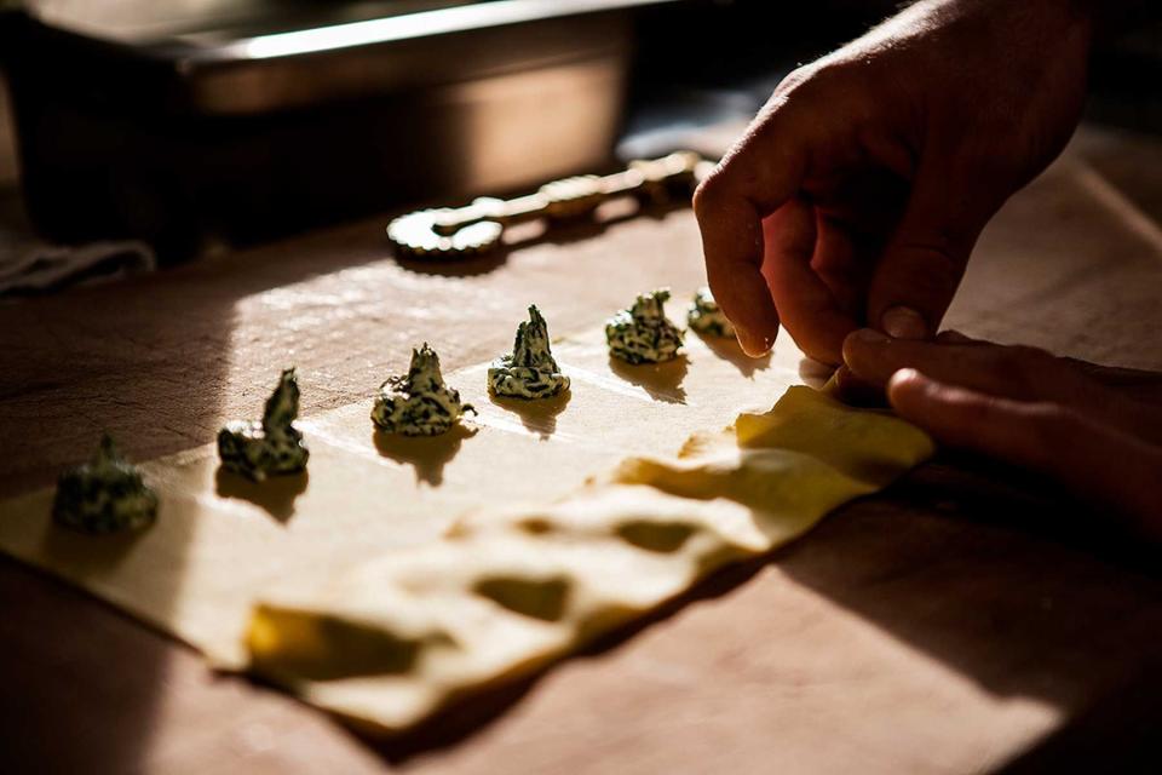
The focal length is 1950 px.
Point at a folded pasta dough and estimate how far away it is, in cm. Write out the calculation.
Position in the image: (571, 561)
Opposite edges: (276, 682), (910, 425)
Size in the image = sqrt((910 - 276)^2 + (682 - 425)^2) = 684 px
Actual size: about 20.0 cm
Depth = focal length * actual size / size in the image = 1950 * 20.0 / 684 = 57.0 cm
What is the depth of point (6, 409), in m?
0.689
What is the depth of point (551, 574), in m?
0.564
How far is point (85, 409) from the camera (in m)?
0.691
